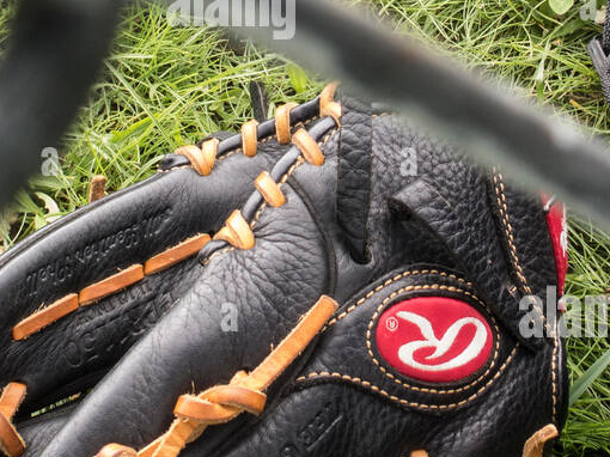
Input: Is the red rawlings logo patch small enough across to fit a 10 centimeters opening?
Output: yes
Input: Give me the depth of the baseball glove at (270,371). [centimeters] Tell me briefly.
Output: I'd say 56.6 centimeters.
